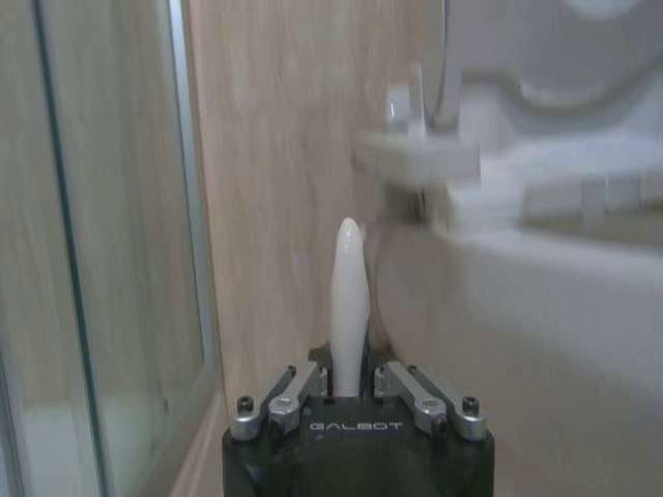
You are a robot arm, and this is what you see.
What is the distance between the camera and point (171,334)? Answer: Point (171,334) sits about 58.9 cm away.
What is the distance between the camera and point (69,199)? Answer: Point (69,199) sits about 43.1 cm away.
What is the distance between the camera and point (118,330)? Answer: Point (118,330) sits about 52.3 cm away.
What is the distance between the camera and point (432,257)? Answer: Point (432,257) sits about 40.8 cm away.
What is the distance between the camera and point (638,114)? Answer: Point (638,114) sits about 45.2 cm away.
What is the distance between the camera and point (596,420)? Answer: Point (596,420) sits about 23.7 cm away.
